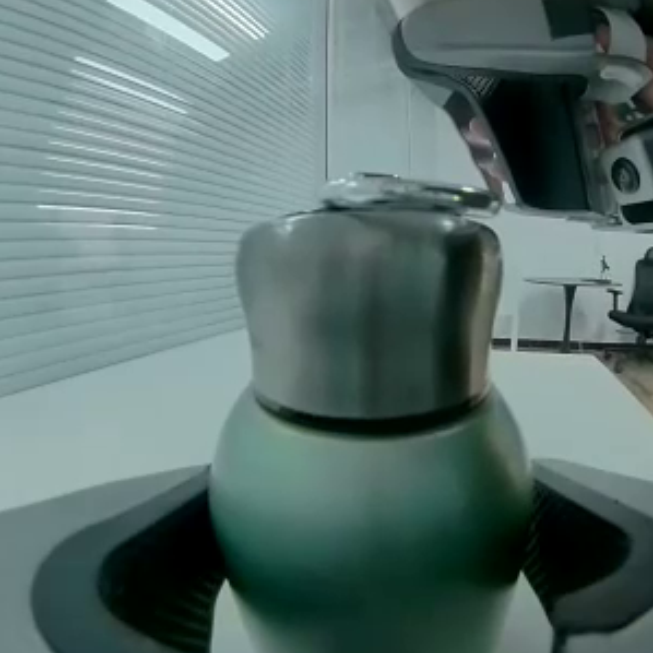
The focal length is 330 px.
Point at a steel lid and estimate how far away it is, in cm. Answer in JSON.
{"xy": [372, 311], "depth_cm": 8.4}
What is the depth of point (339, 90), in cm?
101.3
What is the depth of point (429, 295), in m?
0.08
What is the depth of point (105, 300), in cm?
39.9
